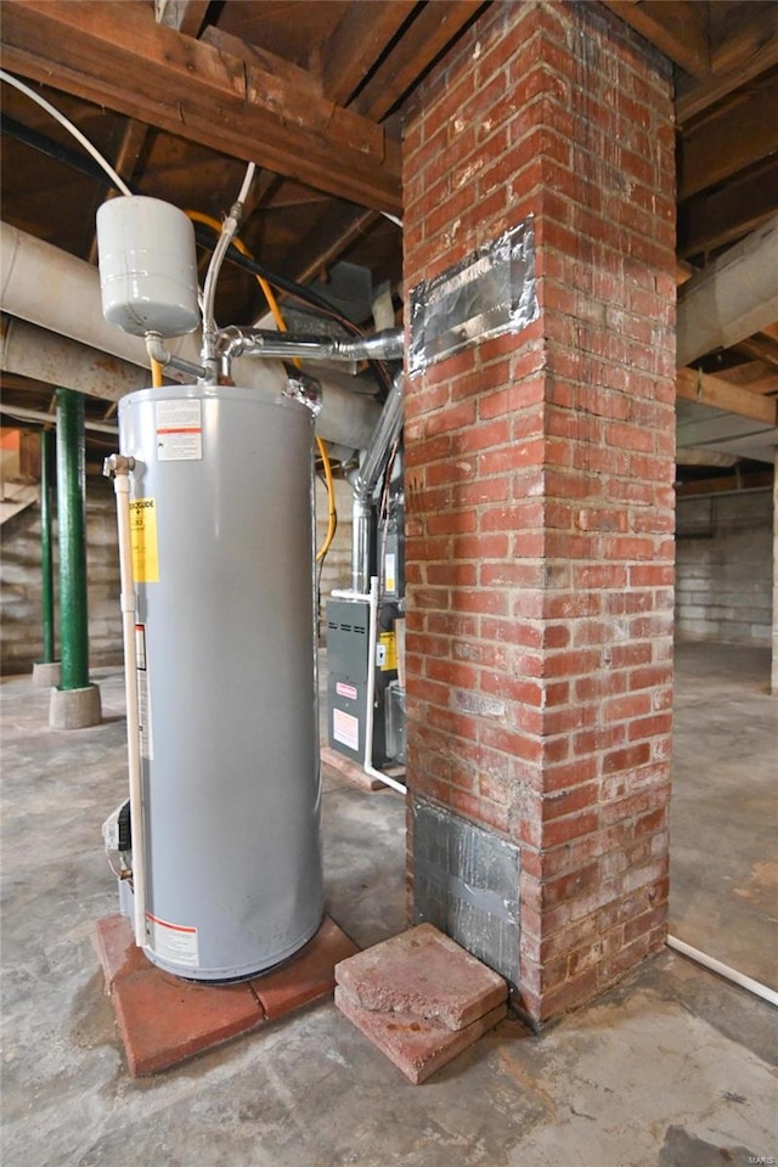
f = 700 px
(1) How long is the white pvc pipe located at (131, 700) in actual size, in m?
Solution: 1.15 metres
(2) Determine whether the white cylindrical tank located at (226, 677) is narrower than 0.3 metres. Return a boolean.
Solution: false
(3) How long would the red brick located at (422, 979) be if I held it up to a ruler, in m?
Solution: 0.39 metres
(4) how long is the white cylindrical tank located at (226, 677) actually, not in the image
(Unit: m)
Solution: 1.41 metres
